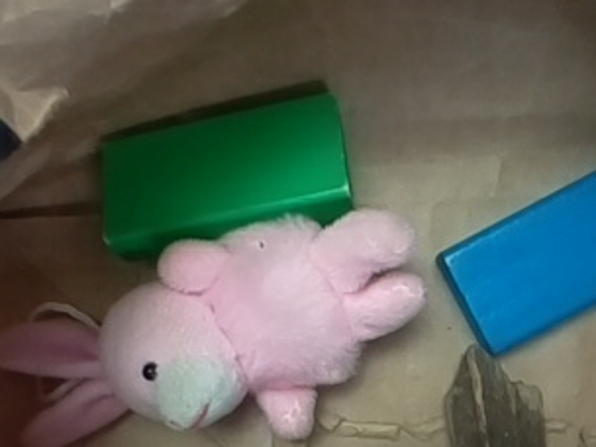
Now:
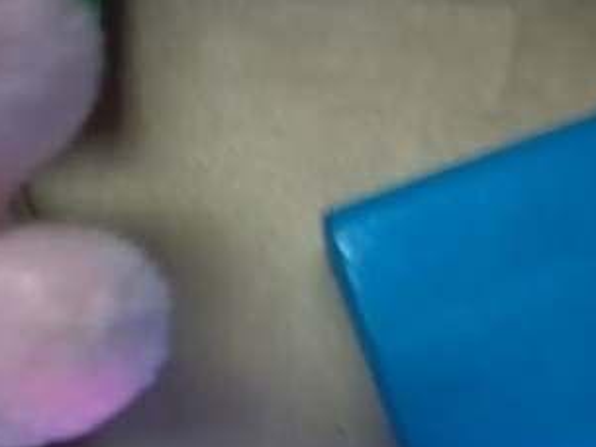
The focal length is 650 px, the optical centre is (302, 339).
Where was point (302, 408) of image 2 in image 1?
[434, 321]
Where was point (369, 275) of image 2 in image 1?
[458, 272]
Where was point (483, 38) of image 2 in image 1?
[487, 169]
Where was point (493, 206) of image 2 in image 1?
[495, 244]
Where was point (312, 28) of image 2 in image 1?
[420, 175]
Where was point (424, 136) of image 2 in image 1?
[468, 212]
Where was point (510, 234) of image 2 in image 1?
[502, 253]
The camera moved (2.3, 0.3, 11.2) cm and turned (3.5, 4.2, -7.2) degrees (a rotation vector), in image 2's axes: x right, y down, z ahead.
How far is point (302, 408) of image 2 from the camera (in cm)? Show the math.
Match in image 1: (434, 321)
Lens distortion: small
Corrected for the turn = (434, 321) rotated by (-3.5, -4.2, 7.2) degrees = (384, 374)
Parallax in x = 384 - 302 = 82 px
Pixels from centre = 384 - 302 = 82 px
Depth = (focal length × move right - pixels from centre × move ahead) / parallax = (650 × 2.3 - 82 × 11.2) / 82 = (1495 - 918.4) / 82 = 576.6 / 82 = 7.0 cm
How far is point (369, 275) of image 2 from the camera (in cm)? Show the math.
Match in image 1: (458, 272)
Lens distortion: small
Corrected for the turn = (458, 272) rotated by (-3.5, -4.2, 7.2) degrees = (413, 329)
Parallax in y = 329 - 275 = 54 px
Pixels from centre = 329 - 339 = -10 px
Depth = (focal length × move down - pixels from centre × move ahead) / parallax = (650 × 0.3 - (-10) × 11.2) / 54 = (195 - (-112)) / 54 = 307 / 54 = 5.7 cm
